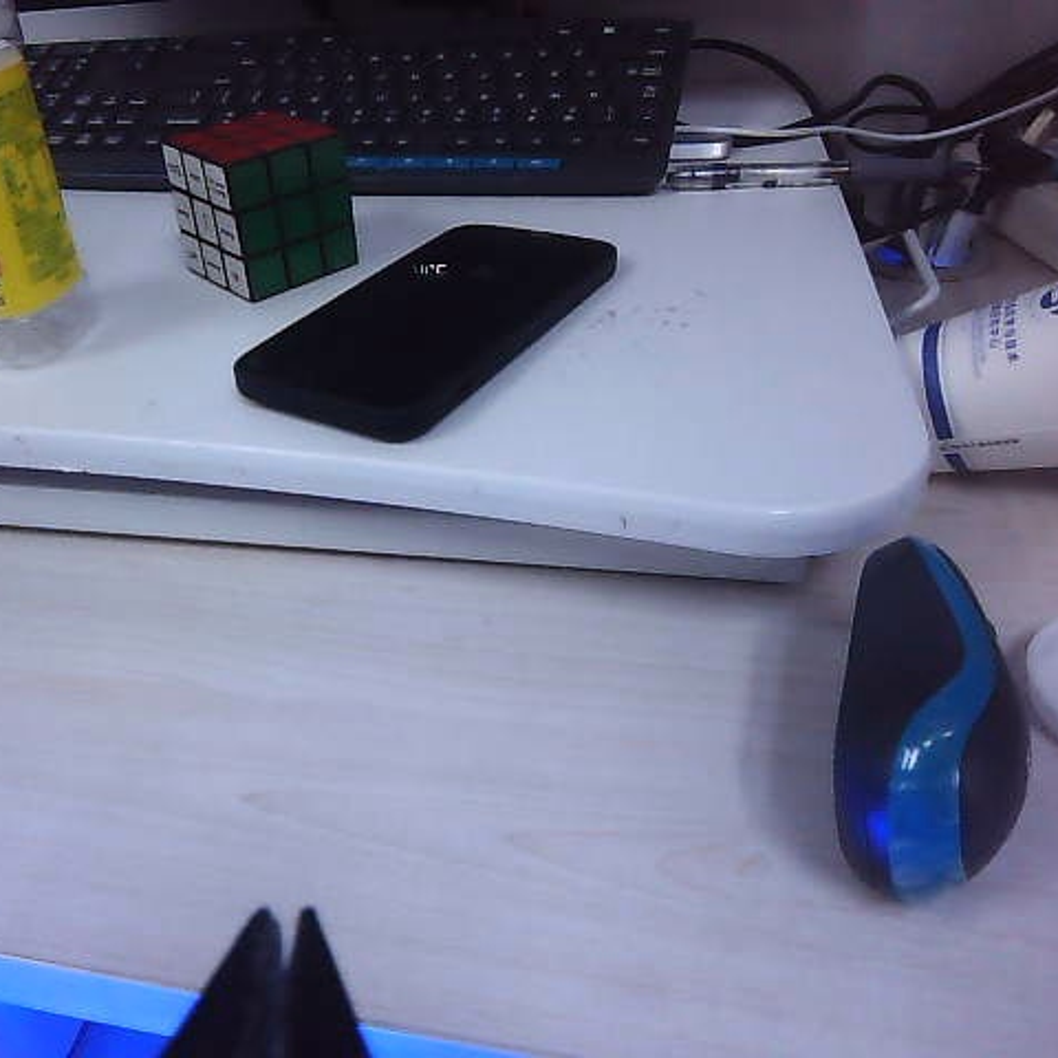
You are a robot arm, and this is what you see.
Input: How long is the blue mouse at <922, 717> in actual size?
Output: 84 millimeters
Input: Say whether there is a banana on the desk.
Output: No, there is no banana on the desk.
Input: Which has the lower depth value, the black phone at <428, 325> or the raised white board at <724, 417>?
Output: The raised white board
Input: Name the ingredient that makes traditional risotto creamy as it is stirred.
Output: Starch from the rice
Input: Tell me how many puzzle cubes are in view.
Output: There is one puzzle cube in view.
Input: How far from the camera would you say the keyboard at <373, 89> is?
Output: 563 millimeters
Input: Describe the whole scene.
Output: A cluttered desk holds a white raised surface with a black keyboard, a puzzle cube, a flat black device like a phone and part of a yellow-labelled bottle. A black and blue mouse sits on the pale wood-grain surface to the right, near a white container and some tangled cables. The dark tips of a gripper show at the bottom.
